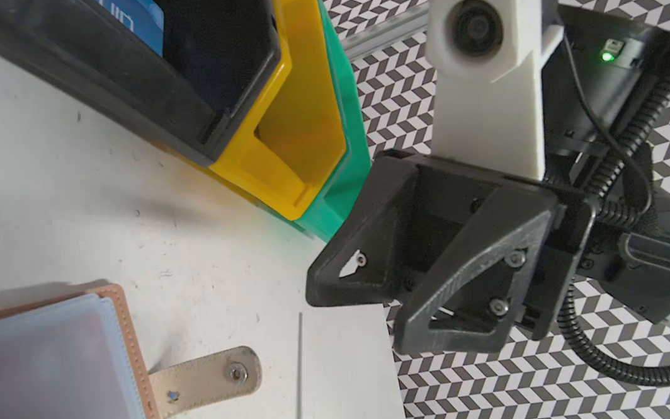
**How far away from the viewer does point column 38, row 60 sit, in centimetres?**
Around 13.3 cm

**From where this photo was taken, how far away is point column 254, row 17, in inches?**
Around 9.3 in

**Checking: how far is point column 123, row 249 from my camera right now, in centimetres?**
Around 18.3 cm

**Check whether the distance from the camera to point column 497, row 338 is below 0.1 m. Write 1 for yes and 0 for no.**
0

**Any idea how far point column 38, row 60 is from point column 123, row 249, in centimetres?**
Around 8.1 cm

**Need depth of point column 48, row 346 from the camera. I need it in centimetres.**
Around 13.0 cm

